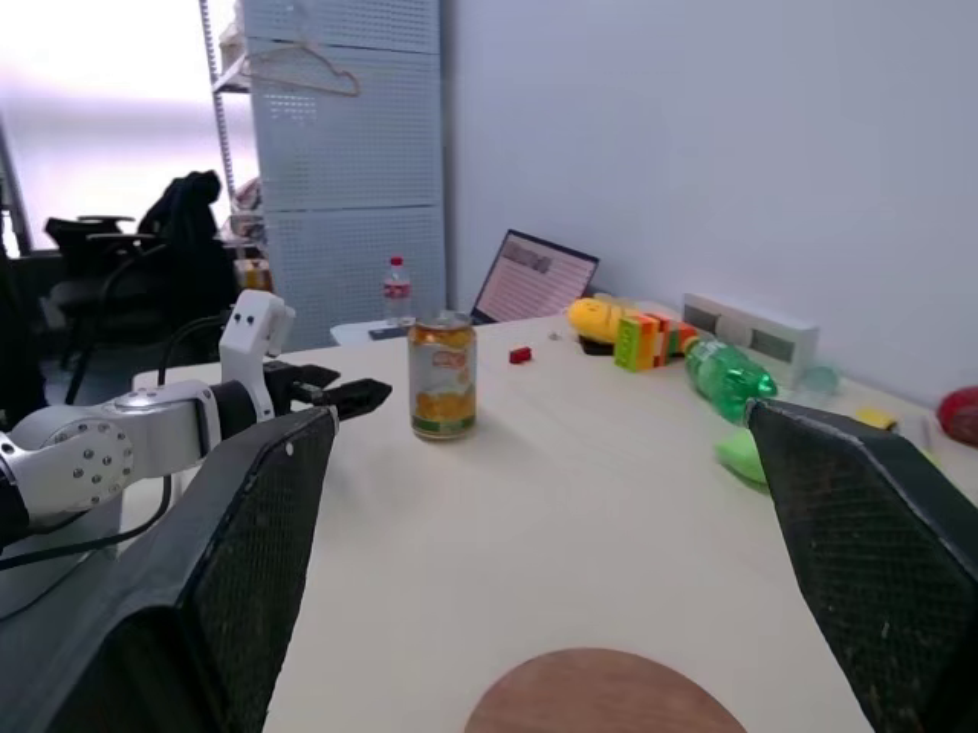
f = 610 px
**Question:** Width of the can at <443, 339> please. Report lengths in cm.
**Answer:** approximately 6.1 cm

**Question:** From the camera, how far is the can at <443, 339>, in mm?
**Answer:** approximately 542 mm

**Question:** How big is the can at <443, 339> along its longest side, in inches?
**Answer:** approximately 4.6 in

